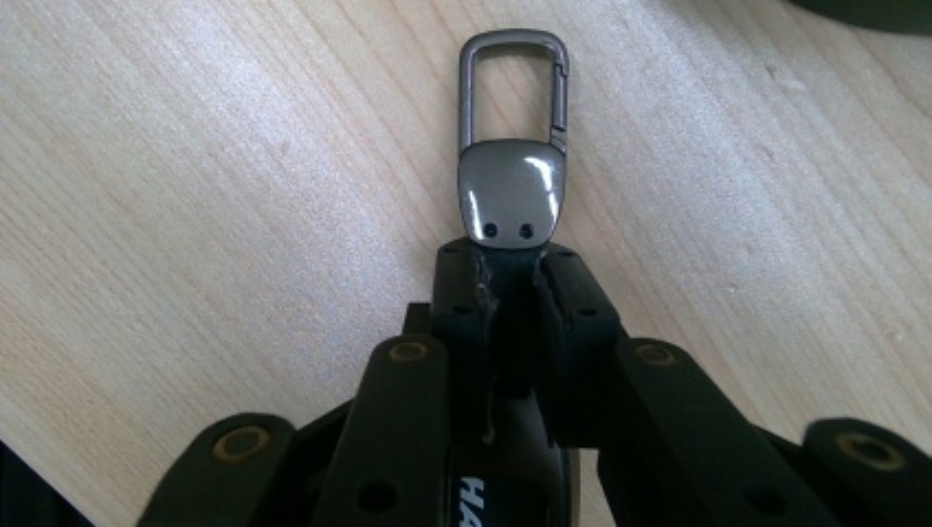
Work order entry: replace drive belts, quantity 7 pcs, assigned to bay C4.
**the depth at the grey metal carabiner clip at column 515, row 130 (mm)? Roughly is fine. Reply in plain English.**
Measured from the camera, the grey metal carabiner clip at column 515, row 130 is 92 millimetres away.

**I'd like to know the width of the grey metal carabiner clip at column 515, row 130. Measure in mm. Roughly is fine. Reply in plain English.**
For the grey metal carabiner clip at column 515, row 130, the width is 22 millimetres.

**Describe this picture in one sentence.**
A black gripper reaches over a pale wood-grain surface, with a shiny grey clip at the tips of its jaws.

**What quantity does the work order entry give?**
7 pcs

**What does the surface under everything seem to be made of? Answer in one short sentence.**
It seems to be made of light wood or a wood-effect laminate.

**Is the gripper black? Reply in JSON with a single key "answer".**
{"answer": "yes"}

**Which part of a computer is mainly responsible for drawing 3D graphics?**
The graphics card (GPU)

